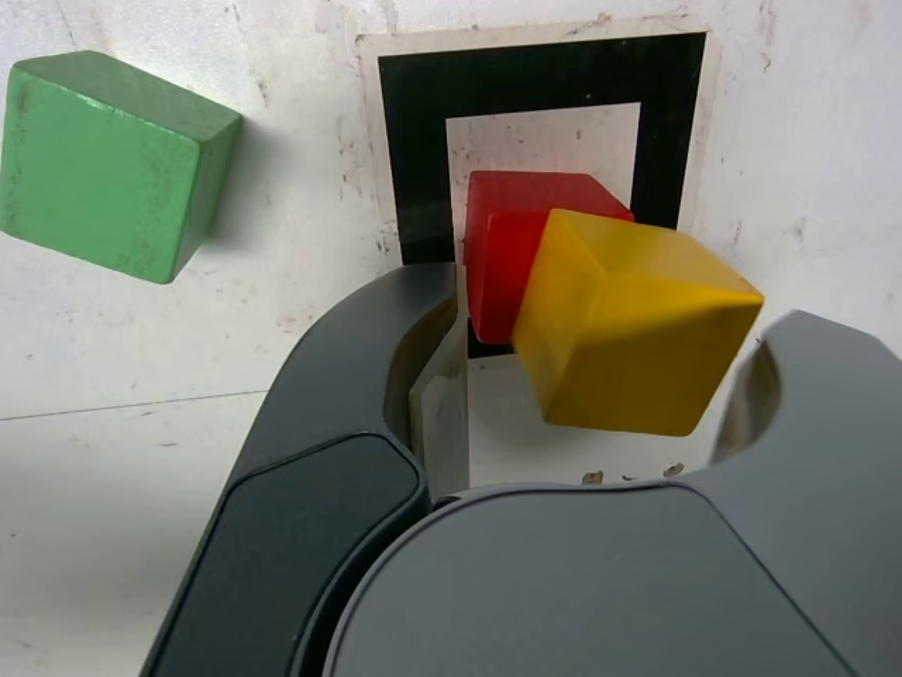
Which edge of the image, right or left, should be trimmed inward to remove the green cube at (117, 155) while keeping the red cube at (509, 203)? Left
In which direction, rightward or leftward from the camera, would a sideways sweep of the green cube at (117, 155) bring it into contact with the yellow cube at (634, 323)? Rightward
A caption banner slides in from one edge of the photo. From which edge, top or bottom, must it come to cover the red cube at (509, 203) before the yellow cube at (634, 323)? Top
